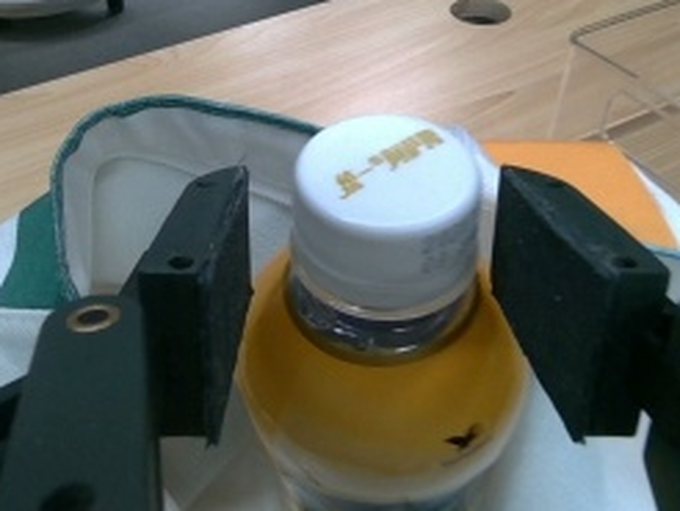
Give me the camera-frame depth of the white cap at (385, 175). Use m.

0.077 meters.

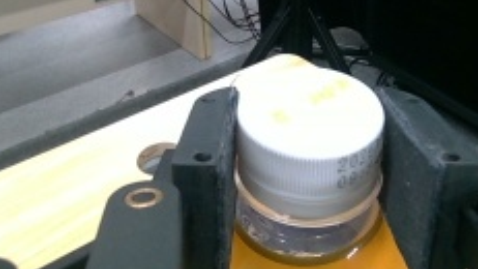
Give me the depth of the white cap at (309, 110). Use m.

0.091 meters.

